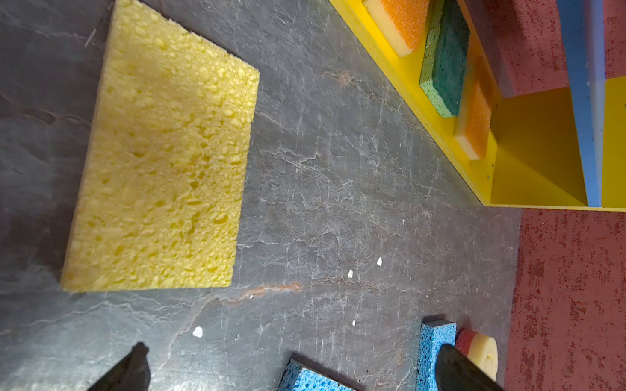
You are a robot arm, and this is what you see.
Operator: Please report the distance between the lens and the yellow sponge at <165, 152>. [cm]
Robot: Maybe 13.3 cm.
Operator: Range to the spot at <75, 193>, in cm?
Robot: 12.0 cm or so.
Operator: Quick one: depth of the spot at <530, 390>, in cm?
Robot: Roughly 68.5 cm from the viewpoint.
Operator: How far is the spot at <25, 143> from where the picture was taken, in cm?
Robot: Estimated at 10.8 cm.
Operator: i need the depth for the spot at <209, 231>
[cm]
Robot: Its depth is about 14.9 cm.
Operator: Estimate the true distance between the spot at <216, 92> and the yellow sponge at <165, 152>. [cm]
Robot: roughly 4.2 cm
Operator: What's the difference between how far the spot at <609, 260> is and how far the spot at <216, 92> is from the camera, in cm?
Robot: The spot at <609, 260> is farther by 53.4 cm.
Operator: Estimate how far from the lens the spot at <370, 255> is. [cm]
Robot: The camera is 28.6 cm from the spot at <370, 255>.
